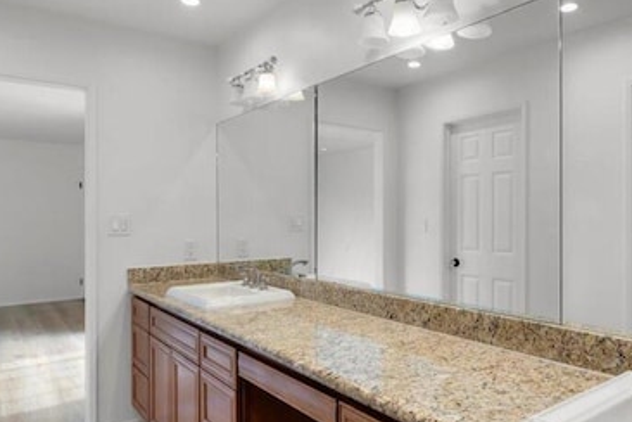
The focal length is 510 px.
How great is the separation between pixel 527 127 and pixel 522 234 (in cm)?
34

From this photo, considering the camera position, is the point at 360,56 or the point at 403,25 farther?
the point at 360,56

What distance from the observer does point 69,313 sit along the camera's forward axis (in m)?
6.73

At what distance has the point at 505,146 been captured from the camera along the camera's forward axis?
1615mm

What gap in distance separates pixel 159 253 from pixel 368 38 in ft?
6.37

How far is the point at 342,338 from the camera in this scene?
5.72 feet

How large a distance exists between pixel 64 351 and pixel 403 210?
4104 millimetres

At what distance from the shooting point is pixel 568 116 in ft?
4.64

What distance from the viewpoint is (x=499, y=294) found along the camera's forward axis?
161 cm

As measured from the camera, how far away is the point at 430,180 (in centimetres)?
190

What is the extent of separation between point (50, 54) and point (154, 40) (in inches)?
22.7

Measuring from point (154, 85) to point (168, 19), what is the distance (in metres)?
0.42

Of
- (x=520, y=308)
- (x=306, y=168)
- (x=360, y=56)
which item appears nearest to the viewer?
(x=520, y=308)

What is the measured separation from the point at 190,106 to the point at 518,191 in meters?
2.38

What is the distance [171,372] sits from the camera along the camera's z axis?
2451 millimetres

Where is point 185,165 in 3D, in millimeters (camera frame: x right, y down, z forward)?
(-809, -287, 3328)

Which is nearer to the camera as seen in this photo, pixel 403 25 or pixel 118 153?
pixel 403 25

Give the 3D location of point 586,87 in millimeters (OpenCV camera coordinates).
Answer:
(773, -352, 1376)

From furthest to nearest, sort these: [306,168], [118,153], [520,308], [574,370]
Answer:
[118,153] → [306,168] → [520,308] → [574,370]

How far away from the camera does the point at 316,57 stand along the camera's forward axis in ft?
8.22

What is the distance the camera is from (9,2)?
2.88 m

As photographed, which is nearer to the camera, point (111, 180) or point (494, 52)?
point (494, 52)

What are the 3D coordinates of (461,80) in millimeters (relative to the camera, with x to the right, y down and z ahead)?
(523, -461, 1758)
